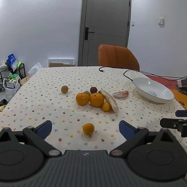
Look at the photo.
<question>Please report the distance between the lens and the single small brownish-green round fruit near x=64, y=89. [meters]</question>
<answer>0.365 m.</answer>
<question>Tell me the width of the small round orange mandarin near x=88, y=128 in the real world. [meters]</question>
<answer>0.026 m.</answer>
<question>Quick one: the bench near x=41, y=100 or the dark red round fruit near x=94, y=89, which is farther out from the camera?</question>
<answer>The dark red round fruit.</answer>
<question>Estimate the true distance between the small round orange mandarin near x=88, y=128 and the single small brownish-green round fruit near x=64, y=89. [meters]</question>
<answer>0.190 m.</answer>
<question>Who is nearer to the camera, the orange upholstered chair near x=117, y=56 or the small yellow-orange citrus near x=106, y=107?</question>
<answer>The small yellow-orange citrus.</answer>
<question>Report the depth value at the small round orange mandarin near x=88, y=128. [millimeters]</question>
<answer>217 mm.</answer>
